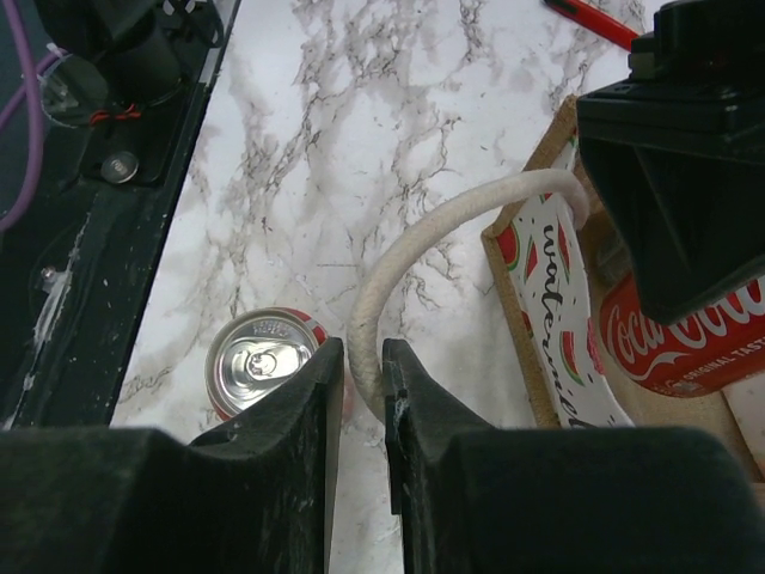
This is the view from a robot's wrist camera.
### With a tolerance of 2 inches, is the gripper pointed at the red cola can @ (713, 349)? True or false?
False.

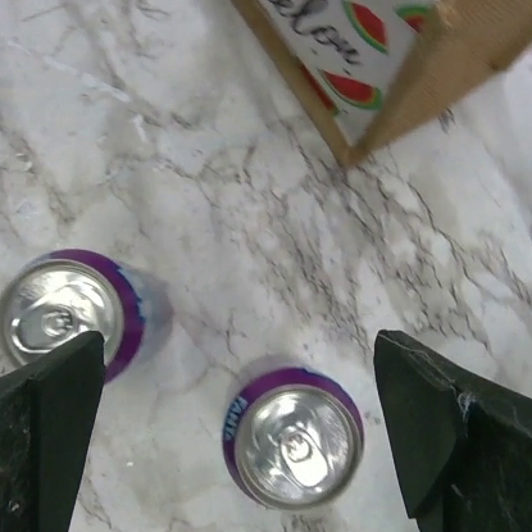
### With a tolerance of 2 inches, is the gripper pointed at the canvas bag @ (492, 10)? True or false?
False.

